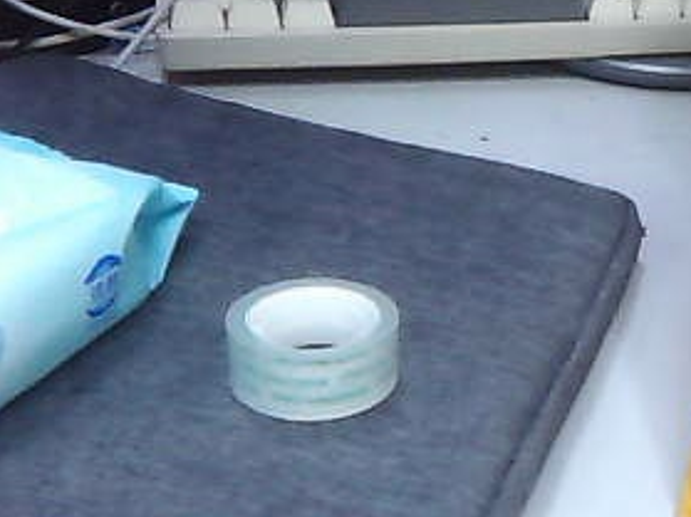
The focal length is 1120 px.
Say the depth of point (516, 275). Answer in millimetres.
Roughly 357 mm.

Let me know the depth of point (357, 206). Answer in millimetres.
Roughly 393 mm.

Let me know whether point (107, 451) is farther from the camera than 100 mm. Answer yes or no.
Yes.

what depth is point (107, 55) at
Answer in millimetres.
Roughly 547 mm.

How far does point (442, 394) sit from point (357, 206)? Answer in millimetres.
Roughly 104 mm.

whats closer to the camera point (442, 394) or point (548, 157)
Point (442, 394).

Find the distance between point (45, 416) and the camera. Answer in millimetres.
Roughly 303 mm.

